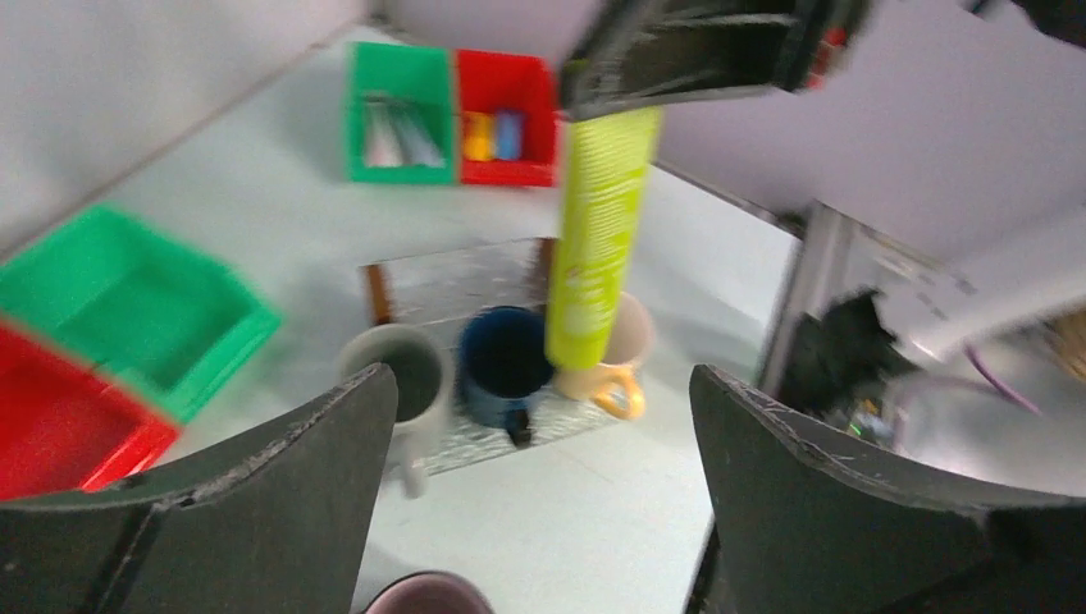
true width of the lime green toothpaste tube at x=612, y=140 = 0.028 metres.
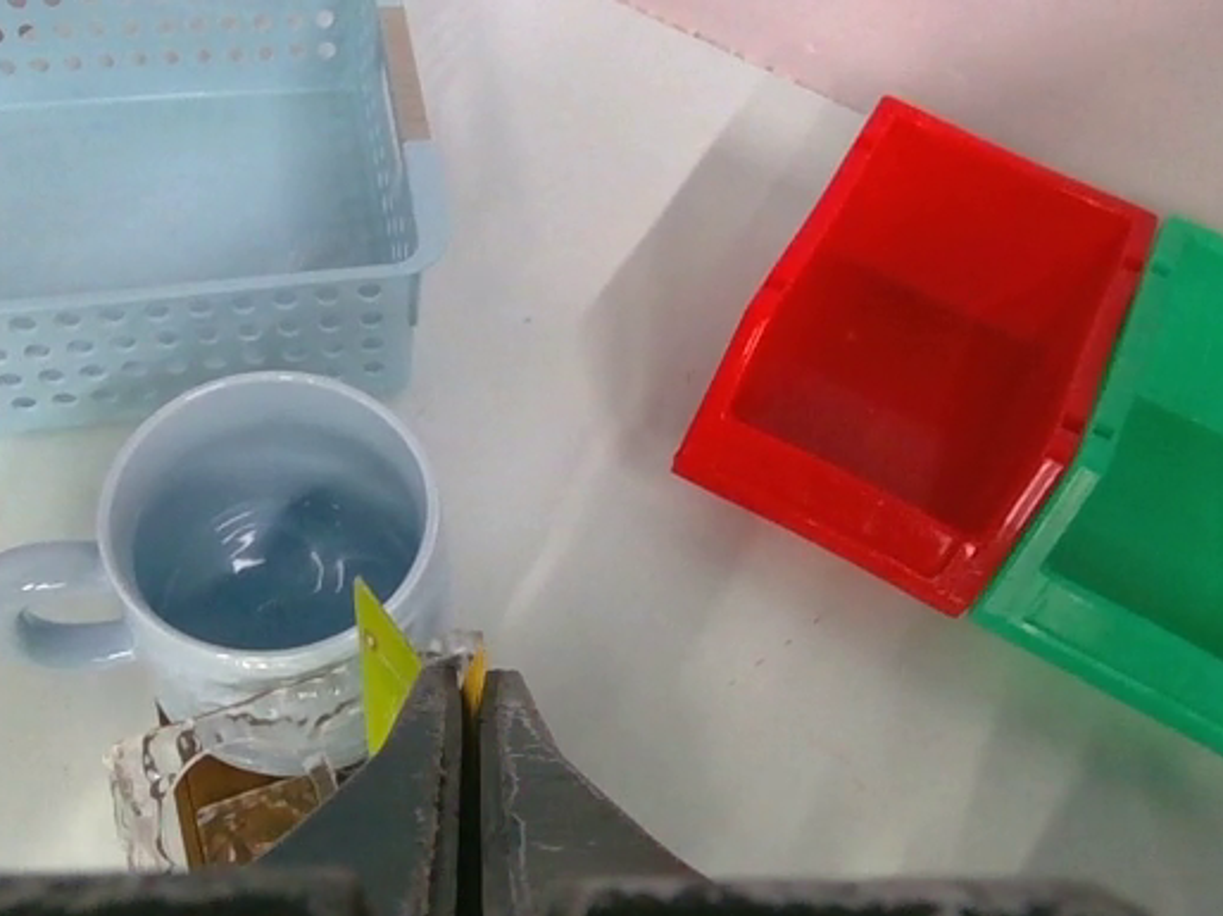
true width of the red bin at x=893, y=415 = 0.122 metres.
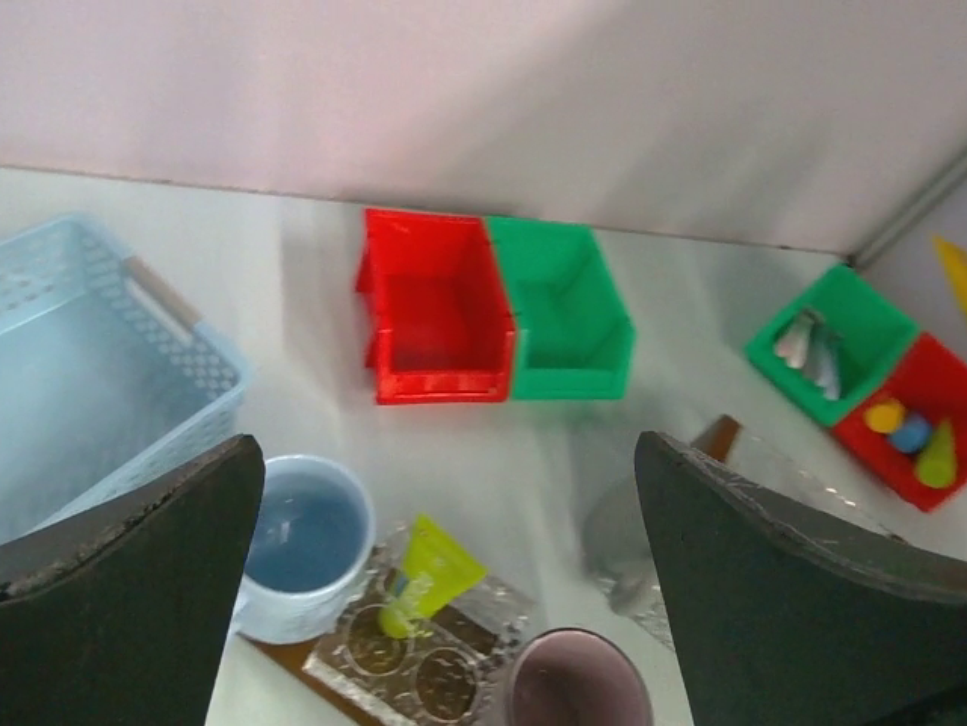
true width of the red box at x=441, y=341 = 0.127 metres.
